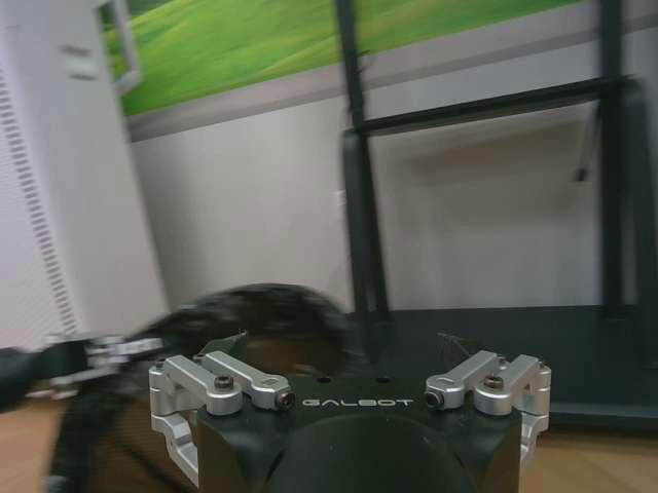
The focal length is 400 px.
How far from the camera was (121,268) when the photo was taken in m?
1.039

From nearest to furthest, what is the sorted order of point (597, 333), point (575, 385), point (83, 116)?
point (575, 385), point (597, 333), point (83, 116)

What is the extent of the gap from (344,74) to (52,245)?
76.6 centimetres

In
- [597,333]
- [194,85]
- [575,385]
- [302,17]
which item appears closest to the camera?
[575,385]

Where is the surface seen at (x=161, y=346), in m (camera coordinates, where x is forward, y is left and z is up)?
(0.352, 0.143, -0.085)

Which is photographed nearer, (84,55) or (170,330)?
(170,330)

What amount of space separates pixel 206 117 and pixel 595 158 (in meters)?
1.065

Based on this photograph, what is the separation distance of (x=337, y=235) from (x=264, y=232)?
0.247m

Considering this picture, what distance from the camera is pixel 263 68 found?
1.153 m

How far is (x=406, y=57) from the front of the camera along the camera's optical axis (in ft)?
3.337

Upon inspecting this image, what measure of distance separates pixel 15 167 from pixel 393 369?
35.56 inches

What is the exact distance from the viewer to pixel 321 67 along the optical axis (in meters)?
1.096

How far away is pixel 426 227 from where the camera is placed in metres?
1.107

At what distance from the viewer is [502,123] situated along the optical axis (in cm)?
98.1

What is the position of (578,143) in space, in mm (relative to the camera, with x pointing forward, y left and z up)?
(936, -595, 252)

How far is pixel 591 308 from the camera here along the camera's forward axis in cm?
97.5

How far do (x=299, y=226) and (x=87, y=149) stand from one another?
0.591 m

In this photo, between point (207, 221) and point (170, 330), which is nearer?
point (170, 330)

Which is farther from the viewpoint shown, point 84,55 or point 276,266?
point 276,266

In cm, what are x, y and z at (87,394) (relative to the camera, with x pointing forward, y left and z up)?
(32.9, 19.4, -11.9)

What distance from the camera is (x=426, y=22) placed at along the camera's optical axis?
0.982 metres

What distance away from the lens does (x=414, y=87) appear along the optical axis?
40.52 inches

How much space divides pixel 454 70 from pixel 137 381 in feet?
3.223
